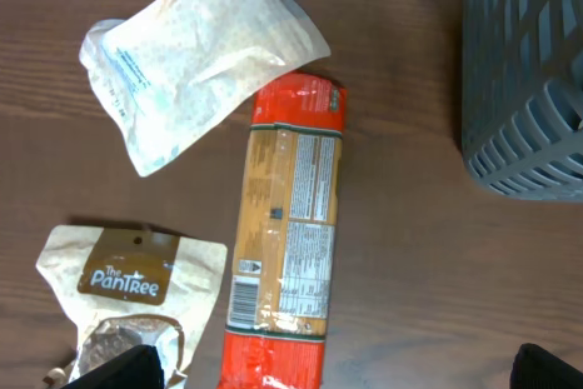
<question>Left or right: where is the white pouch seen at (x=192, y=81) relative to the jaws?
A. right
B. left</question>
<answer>B.</answer>
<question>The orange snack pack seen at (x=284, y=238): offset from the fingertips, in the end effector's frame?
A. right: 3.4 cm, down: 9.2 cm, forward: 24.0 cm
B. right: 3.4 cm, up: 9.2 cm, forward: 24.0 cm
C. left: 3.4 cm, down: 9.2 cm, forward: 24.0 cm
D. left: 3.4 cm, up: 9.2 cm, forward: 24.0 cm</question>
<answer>C.</answer>
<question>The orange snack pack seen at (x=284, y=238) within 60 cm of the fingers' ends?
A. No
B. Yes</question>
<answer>B.</answer>
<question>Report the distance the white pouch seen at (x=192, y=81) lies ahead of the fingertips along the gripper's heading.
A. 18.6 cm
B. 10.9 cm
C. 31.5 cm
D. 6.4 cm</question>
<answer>C.</answer>
